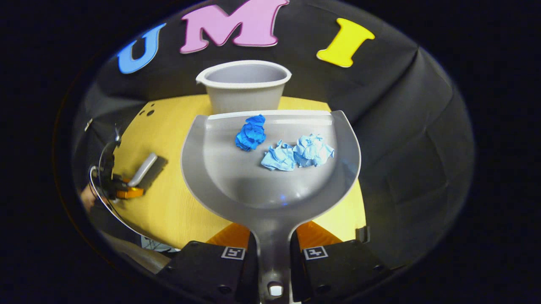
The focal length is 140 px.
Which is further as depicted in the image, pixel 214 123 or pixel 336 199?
pixel 214 123

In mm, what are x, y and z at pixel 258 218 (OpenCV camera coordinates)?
(-13, 73, 123)

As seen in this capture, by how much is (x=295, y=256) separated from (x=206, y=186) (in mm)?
125

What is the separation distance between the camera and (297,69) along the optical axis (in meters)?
0.379

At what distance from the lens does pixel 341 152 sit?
16.1cm

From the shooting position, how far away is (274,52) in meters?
0.318

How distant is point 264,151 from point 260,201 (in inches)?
2.86

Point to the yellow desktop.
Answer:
(169, 202)

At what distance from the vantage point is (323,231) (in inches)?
3.54

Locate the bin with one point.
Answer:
(244, 86)

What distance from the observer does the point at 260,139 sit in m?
0.174

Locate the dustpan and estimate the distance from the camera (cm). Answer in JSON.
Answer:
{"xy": [270, 169], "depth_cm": 16.8}

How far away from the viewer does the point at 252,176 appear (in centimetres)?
16.5

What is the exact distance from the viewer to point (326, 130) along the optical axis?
179 millimetres

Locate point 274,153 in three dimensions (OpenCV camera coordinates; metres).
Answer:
(0.003, -0.003, 0.169)

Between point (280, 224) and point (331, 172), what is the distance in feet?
0.314

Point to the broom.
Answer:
[143,169]

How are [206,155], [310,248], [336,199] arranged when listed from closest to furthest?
1. [310,248]
2. [336,199]
3. [206,155]

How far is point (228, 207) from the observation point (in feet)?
0.430

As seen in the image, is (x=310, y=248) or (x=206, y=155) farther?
(x=206, y=155)

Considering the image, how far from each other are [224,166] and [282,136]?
0.090 m

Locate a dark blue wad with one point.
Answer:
(251,133)
